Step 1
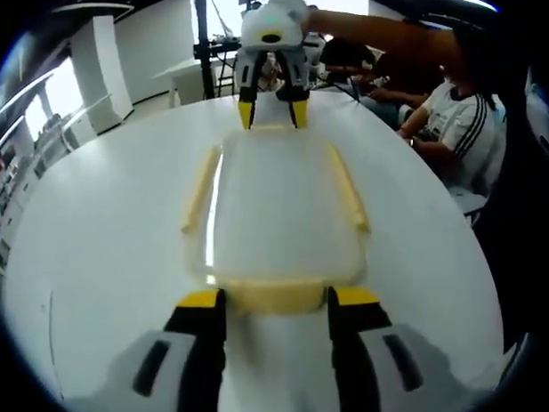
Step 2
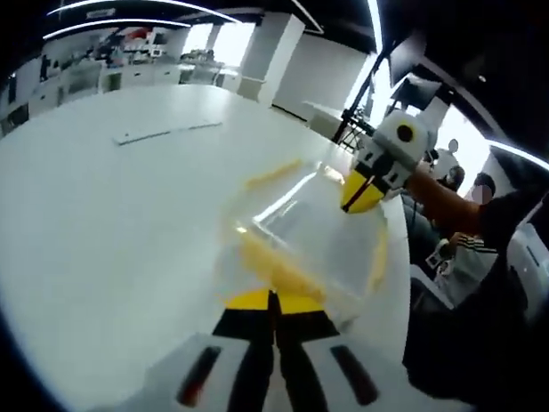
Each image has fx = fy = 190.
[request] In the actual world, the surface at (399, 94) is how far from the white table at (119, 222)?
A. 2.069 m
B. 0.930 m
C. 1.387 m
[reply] A
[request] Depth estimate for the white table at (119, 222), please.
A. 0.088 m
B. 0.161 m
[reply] B
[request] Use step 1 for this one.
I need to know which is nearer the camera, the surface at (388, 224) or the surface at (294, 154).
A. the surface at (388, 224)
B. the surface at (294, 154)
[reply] A
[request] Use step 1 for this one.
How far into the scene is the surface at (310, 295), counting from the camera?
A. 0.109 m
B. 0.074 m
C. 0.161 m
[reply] A
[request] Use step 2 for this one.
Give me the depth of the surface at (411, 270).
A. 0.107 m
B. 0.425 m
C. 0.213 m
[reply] B
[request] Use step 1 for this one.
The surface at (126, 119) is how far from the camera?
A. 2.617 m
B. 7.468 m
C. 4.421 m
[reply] A
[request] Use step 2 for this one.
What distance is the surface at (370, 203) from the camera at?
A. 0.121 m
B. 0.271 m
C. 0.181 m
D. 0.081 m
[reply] C
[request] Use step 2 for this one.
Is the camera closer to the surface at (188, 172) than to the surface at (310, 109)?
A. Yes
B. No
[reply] A
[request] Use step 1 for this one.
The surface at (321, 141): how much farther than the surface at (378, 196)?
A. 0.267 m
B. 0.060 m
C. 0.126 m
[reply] B
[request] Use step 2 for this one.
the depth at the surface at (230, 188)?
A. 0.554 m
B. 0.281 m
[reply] B
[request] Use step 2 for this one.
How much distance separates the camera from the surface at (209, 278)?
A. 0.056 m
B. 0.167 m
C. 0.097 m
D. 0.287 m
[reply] B
